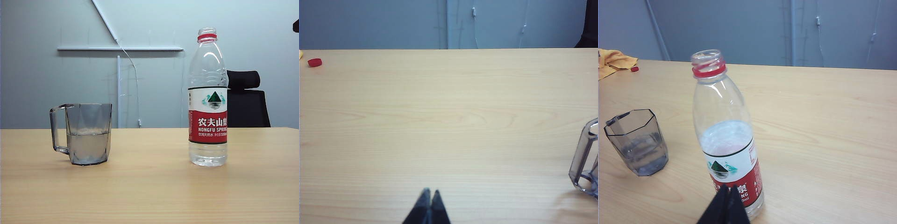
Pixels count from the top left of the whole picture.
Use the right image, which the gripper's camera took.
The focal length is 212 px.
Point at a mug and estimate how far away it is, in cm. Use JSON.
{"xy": [637, 142], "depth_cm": 34.5}
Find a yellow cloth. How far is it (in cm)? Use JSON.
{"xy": [614, 60], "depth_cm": 99.2}
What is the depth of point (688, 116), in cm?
55.0
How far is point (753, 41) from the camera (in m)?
2.033
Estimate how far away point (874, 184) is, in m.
0.311
